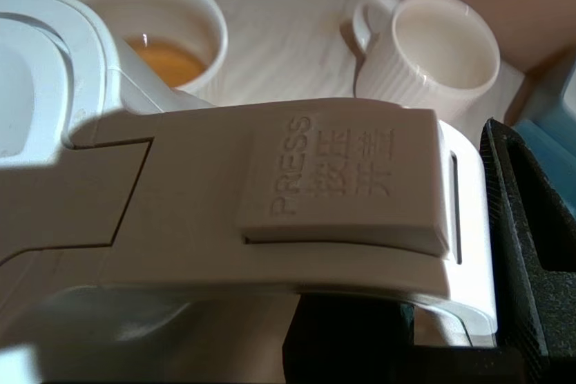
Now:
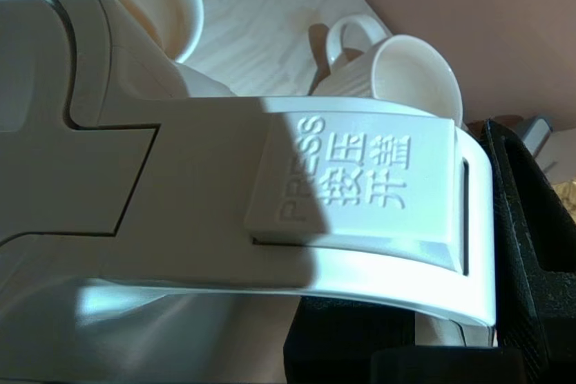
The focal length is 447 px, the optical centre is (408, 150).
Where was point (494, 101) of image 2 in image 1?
[539, 37]
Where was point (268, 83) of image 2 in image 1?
[314, 84]
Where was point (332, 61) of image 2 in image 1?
[364, 45]
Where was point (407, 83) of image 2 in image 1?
[437, 41]
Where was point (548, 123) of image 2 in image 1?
out of view
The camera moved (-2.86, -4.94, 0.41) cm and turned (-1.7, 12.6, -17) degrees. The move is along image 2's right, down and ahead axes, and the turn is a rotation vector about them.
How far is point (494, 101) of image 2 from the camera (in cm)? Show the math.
Match in image 1: (539, 37)
Lens distortion: small
With the camera's turn undone = (539, 37) rotated by (1.7, -12.6, 17) degrees = (467, 56)
Disparity in y = 56 - 101 = -45 px
Pixels from centre = 56 - 150 = -94 px
Depth = (focal length * move down - pixels from centre * move ahead) / disparity = (447 * (-4.94) - (-94) * 0.41) / (-45) = (-2208.18 - (-38.54)) / (-45) = -2169.64 / (-45) = 48.2 cm
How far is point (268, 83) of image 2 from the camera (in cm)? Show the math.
Match in image 1: (314, 84)
Lens distortion: small
With the camera's turn undone = (314, 84) rotated by (1.7, -12.6, 17) degrees = (233, 24)
Disparity in y = 24 - 83 = -59 px
Pixels from centre = 24 - 150 = -126 px
Depth = (focal length * move down - pixels from centre * move ahead) / disparity = (447 * (-4.94) - (-126) * 0.41) / (-59) = (-2208.18 - (-51.66)) / (-59) = -2156.52 / (-59) = 36.6 cm
